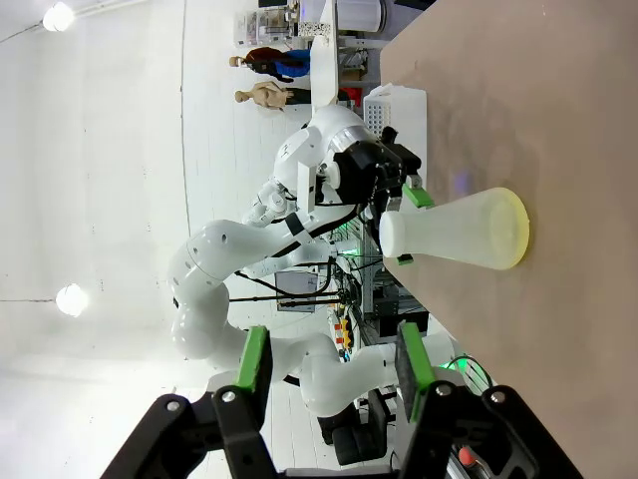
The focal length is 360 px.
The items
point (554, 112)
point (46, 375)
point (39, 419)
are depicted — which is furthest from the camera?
point (46, 375)

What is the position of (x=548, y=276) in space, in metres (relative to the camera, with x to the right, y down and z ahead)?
(0.251, 0.037, 0.346)

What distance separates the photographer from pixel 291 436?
117.72 inches

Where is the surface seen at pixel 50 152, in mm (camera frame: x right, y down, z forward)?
(-3425, -1154, 3527)

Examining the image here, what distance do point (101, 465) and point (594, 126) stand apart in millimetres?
3529

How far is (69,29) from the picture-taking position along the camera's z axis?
319.0 centimetres

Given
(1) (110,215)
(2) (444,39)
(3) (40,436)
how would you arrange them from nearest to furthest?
(2) (444,39)
(3) (40,436)
(1) (110,215)

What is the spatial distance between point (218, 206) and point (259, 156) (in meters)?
0.779

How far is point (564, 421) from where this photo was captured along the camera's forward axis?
29.8 cm

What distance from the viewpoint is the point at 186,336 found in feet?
1.885

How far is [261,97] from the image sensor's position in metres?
3.952

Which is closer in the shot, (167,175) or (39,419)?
(39,419)

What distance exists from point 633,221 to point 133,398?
4011 mm

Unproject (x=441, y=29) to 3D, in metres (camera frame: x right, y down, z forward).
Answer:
(0.205, -0.371, 0.525)

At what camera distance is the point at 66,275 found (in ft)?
12.912

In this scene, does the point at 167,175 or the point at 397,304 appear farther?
the point at 167,175

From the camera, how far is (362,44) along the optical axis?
1559 millimetres

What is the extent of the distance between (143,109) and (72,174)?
1.224 metres

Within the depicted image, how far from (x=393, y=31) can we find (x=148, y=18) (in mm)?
2955

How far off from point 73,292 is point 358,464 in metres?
4.124

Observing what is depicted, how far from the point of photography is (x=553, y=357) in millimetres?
332

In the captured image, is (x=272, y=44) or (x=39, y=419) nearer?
(x=39, y=419)

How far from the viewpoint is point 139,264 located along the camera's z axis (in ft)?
13.663
